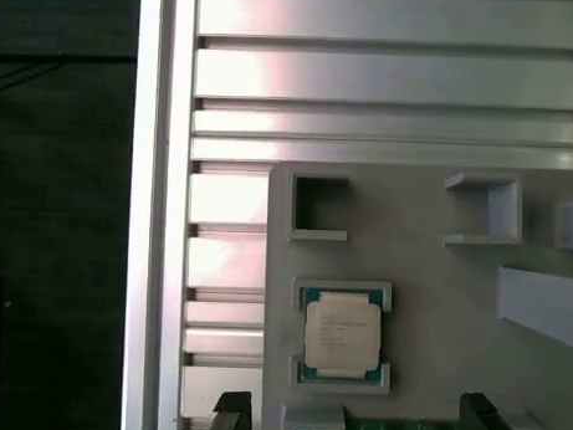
<question>which is nearer, the grey plastic holder tray at (439, 333) or point (1, 369)</question>
<answer>The grey plastic holder tray at (439, 333)</answer>
<question>If I'm looking through this camera, how far away is the small square silver-topped cpu at (342, 333)? A rough figure will do. Say it as you would aloud.</question>
<answer>Twenty-eight centimetres</answer>
<question>distance from camera to point (290, 36)? A rough figure will do. Say it as you would aloud.</question>
<answer>Thirty-one centimetres</answer>
<question>Which is nearer to the camera, would you say: point (500, 379) or point (65, 389)?</question>
<answer>Point (500, 379)</answer>
<question>Where along the depth axis is point (39, 97), counting from the camera? A rough figure will do. Say it as you would aloud.</question>
<answer>One hundred twenty-two centimetres</answer>
<question>Quick one: depth of point (500, 168)? A rough figure will do. Say it as you would aloud.</question>
<answer>Thirty centimetres</answer>
<question>Point (315, 262) — depth? A rough figure will do. Say it as you would aloud.</question>
<answer>Thirty centimetres</answer>
